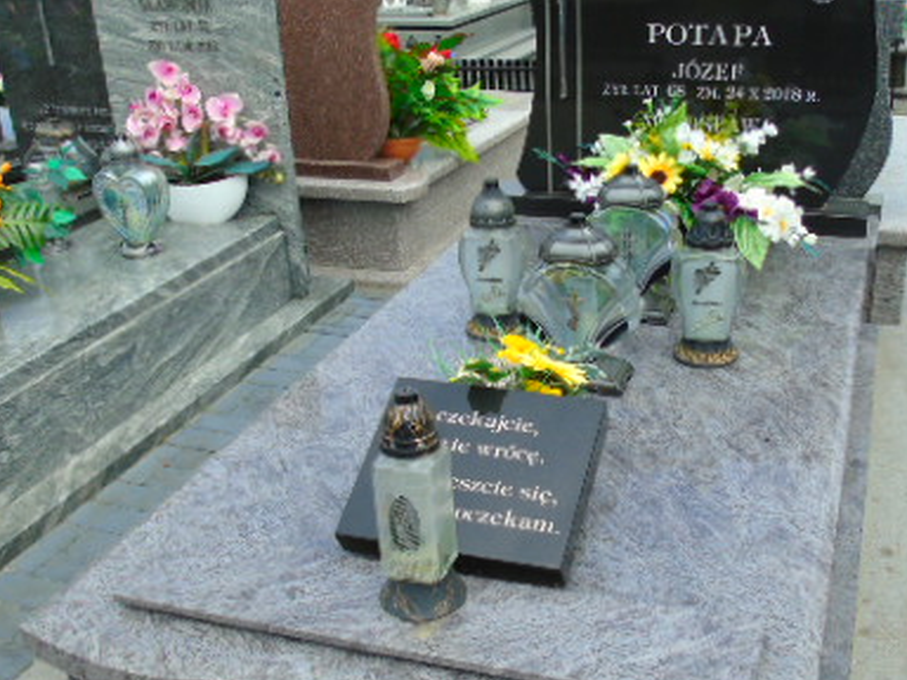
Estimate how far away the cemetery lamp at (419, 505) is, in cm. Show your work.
Opposite edges: (408, 389), (425, 623)
Actual size ≈ 32.9 cm
Apparent size = √((425 - 408)² + (623 - 389)²) = 235 px
Focal length ≈ 1090 px
Depth = focal length × actual size / apparent size = 1090 × 32.9 / 235 = 152.6 cm
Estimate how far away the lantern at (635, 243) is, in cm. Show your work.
Opposite edges: (601, 188), (669, 317)
Actual size ≈ 35.0 cm
Apparent size = √((669 - 601)² + (317 - 188)²) = 146 px
Depth = focal length × actual size / apparent size = 1090 × 35.0 / 146 = 261.3 cm
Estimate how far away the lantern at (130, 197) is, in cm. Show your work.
Opposite edges: (107, 147), (158, 250)
Actual size ≈ 35.6 cm
Apparent size = √((158 - 107)² + (250 - 147)²) = 115 px
Depth = focal length × actual size / apparent size = 1090 × 35.6 / 115 = 337.4 cm
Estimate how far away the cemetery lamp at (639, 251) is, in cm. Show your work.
Opposite edges: (600, 188), (669, 318)
Actual size ≈ 35.0 cm
Apparent size = √((669 - 600)² + (318 - 188)²) = 147 px
Depth = focal length × actual size / apparent size = 1090 × 35.0 / 147 = 259.5 cm
